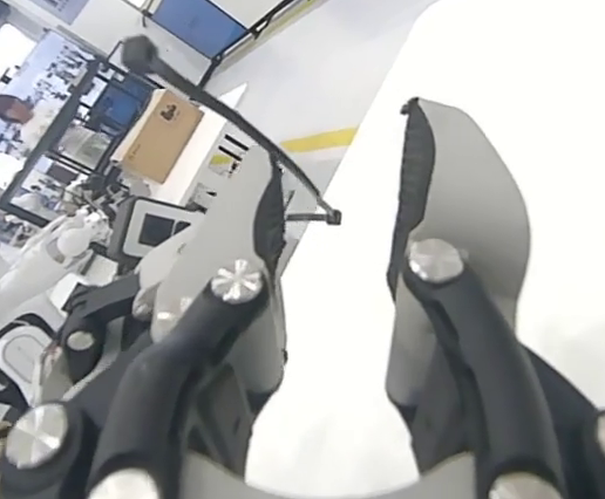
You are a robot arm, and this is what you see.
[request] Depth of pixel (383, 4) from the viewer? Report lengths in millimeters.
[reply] It's roughly 2603 millimeters from the lens.
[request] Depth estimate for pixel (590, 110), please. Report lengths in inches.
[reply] Somewhere near 13.0 inches.
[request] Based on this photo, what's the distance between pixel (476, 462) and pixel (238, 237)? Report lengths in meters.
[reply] roughly 0.056 meters
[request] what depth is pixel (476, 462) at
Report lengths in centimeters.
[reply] It's roughly 6.7 centimeters from the lens.
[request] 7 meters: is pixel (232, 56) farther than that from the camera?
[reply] no
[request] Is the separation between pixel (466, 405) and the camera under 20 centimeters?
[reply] yes
